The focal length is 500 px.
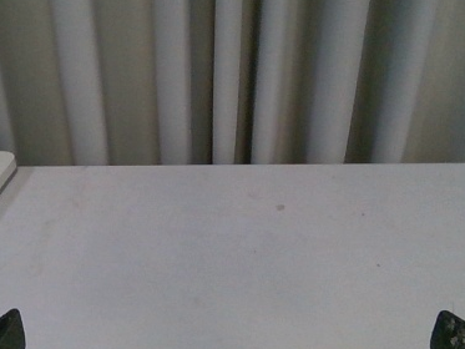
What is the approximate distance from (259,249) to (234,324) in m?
0.098

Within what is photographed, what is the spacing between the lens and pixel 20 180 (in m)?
0.540

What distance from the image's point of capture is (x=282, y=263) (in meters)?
0.422

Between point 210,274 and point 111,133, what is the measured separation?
29.1 centimetres

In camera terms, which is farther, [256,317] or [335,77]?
[335,77]

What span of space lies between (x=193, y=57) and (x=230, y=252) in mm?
255

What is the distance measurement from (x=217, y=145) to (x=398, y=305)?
0.309 metres

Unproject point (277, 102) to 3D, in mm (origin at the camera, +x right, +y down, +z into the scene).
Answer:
(51, -82, 592)

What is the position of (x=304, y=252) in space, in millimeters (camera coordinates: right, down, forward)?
(62, 68, 438)

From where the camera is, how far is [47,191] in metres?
0.521

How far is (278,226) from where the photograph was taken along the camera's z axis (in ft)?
1.557

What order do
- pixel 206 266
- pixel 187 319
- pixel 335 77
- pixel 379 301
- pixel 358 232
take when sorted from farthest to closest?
pixel 335 77, pixel 358 232, pixel 206 266, pixel 379 301, pixel 187 319

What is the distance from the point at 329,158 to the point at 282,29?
0.165 m

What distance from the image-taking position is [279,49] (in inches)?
22.15

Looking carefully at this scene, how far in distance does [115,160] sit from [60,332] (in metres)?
0.334

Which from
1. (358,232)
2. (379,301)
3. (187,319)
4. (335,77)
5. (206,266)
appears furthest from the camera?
(335,77)

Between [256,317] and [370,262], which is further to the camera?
[370,262]

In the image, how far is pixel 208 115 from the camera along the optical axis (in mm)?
625

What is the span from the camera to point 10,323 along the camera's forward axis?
89 millimetres

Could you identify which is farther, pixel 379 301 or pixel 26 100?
pixel 26 100

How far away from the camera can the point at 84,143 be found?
0.607 metres

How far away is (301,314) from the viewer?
367 mm

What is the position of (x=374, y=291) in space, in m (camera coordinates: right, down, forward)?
(0.110, 0.092, 0.396)
